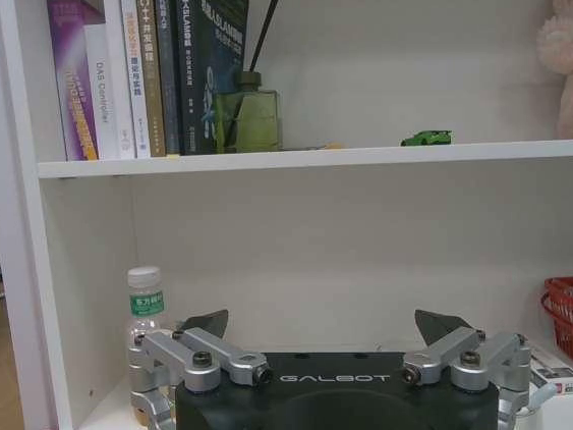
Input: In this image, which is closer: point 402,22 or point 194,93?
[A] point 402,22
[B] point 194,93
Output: [B]
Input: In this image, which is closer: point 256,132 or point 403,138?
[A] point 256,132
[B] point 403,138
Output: [A]
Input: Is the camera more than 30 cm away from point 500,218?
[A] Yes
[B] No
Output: [A]
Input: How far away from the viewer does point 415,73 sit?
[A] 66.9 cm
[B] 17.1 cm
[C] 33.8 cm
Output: [A]
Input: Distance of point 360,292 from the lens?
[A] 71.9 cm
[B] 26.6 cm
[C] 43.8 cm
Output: [A]
